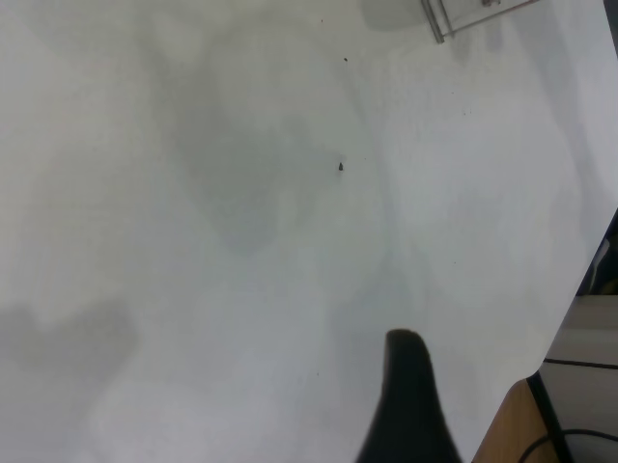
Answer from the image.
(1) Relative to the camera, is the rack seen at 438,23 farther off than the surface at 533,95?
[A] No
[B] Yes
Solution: [A]
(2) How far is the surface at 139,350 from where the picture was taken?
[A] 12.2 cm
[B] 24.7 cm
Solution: [B]
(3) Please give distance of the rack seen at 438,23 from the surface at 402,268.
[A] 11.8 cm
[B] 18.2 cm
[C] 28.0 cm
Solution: [B]
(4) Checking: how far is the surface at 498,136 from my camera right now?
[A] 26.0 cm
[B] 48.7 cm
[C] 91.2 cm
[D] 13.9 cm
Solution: [B]
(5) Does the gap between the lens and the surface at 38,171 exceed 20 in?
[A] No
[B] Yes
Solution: [A]
